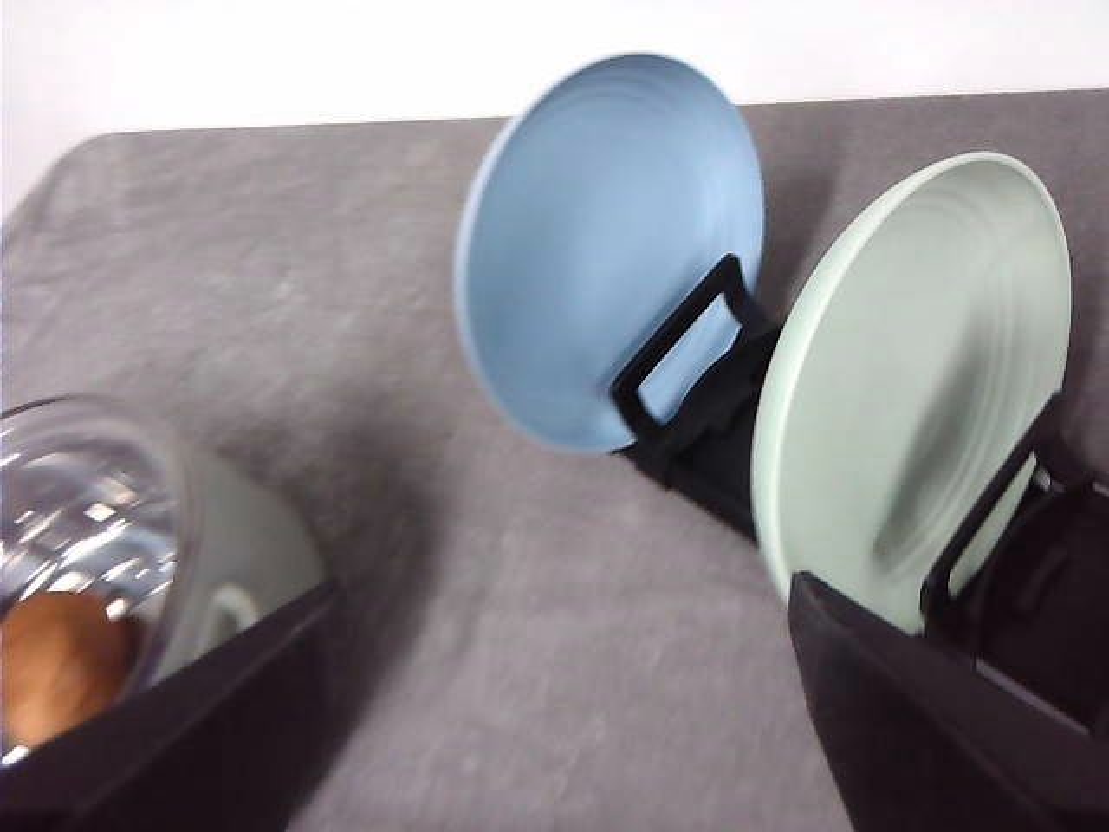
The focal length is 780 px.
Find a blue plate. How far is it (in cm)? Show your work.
Pixel: (610, 195)
Edges: (486, 388), (720, 90)
Size in pixels = √((720 - 486)² + (388 - 90)²) = 379 px
Real size ≈ 19.6 cm
Depth = focal length × real size / size in pixels = 780 × 19.6 / 379 = 40.3 cm
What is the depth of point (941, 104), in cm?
54.2
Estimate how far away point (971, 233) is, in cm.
32.6
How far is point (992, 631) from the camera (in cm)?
34.9
